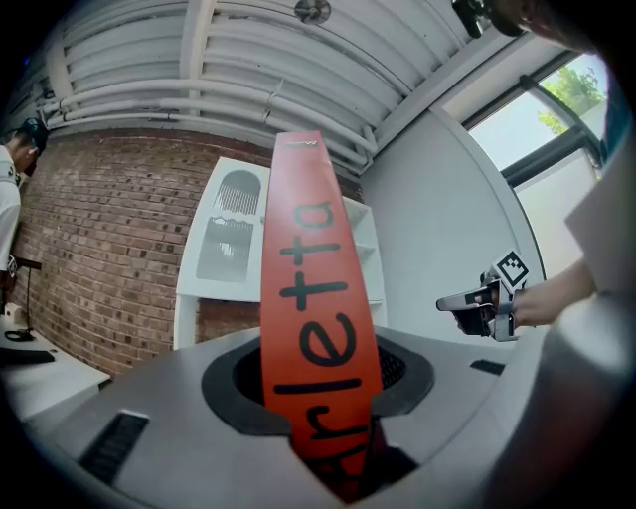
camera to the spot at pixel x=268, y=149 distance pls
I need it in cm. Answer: about 119.0cm
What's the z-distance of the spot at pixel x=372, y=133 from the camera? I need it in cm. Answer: about 126.0cm
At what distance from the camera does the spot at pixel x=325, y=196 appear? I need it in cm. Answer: about 9.8cm
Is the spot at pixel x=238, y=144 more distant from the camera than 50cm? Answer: yes
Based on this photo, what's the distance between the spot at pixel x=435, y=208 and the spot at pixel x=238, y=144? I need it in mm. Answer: about 1689mm
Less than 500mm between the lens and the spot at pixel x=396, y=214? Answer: no
